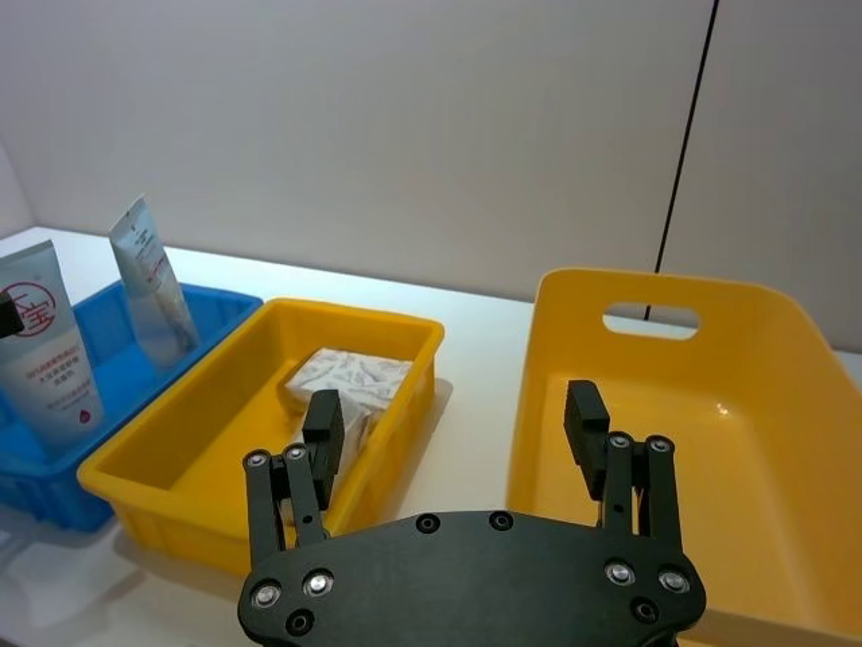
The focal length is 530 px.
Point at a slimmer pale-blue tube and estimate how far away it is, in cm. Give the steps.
Location: (152, 283)
Opposite edges: (127, 295), (174, 276)
Size in the image = sqrt((174 - 127)^2 + (295 - 276)^2) = 51 px
Actual size ≈ 4.3 cm
Distance from the camera = focal length * actual size / size in the image = 530 * 4.3 / 51 = 44.7 cm
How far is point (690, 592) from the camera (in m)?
0.101
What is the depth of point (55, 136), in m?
0.704
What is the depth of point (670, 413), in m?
0.463
